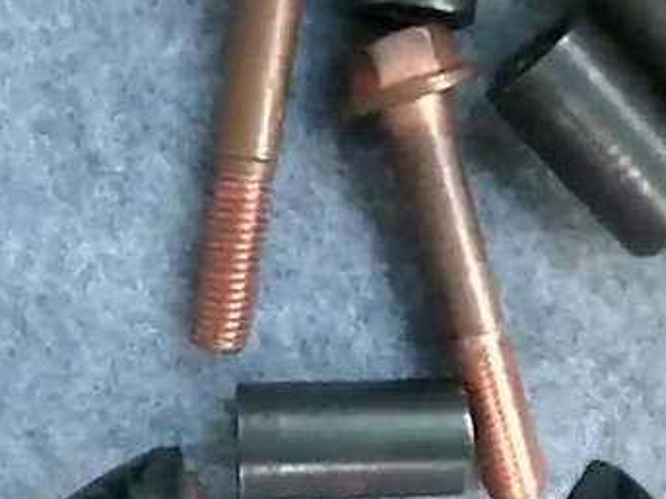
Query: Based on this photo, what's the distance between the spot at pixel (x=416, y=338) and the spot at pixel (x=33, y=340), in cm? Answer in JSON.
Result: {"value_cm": 6.0}
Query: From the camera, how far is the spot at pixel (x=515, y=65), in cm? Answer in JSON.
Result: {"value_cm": 13.3}
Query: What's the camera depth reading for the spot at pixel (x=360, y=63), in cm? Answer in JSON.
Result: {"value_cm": 12.2}
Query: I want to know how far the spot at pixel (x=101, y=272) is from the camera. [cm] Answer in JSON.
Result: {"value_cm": 13.4}
